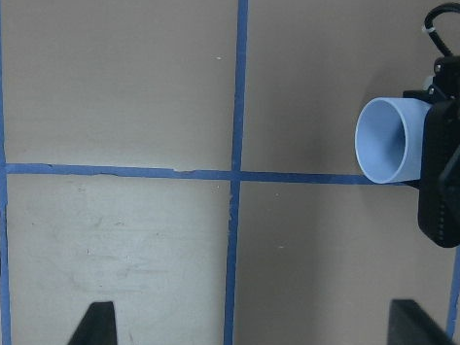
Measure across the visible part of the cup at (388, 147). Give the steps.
Actual size ≈ 7.5 cm
Endpoints: (383, 183), (396, 97)
Size in pixels = sqrt((396 - 383)^2 + (183 - 97)^2) = 87 px
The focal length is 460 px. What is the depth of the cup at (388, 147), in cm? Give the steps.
Distance = focal length * actual size / size in pixels = 460 * 7.5 / 87 = 39.7 cm
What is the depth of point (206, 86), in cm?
44.9
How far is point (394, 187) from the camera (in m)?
0.466
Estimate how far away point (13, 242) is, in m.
0.474
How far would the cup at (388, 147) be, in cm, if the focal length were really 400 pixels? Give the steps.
Distance = focal length * actual size / size in pixels = 400 * 7.5 / 87 = 34.5 cm
